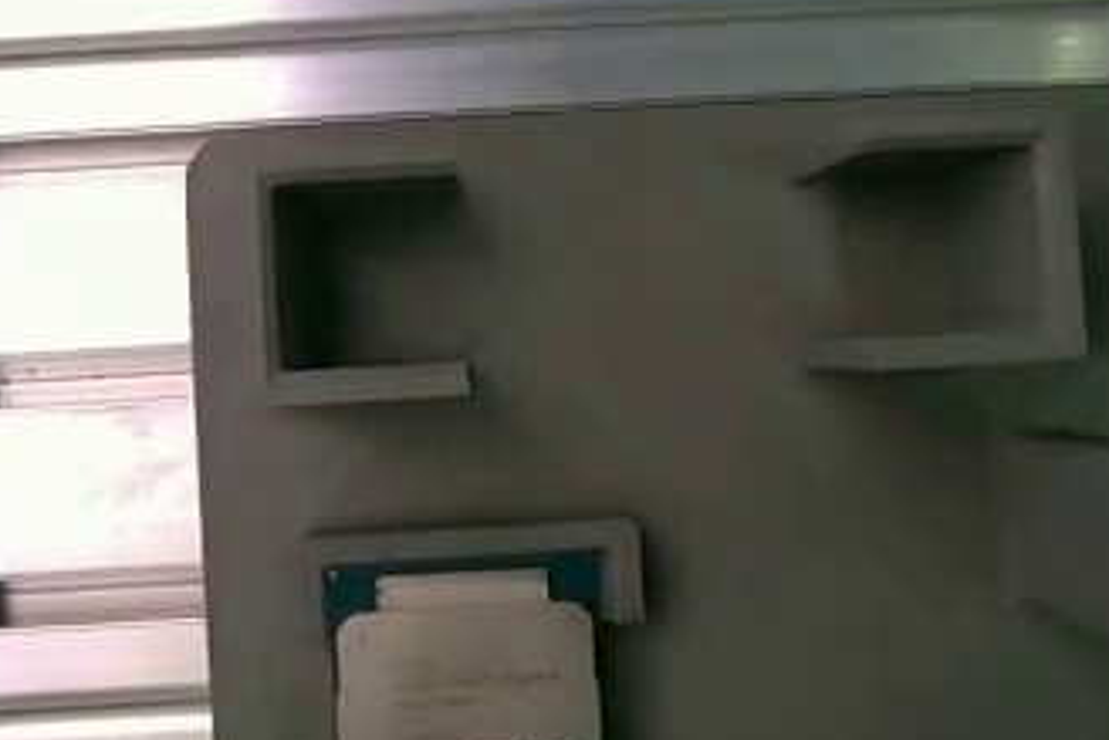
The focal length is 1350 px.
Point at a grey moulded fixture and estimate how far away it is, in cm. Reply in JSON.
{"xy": [948, 221], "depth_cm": 23.8}
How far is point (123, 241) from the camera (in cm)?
24.5
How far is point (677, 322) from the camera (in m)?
0.240
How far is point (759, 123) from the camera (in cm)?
24.1
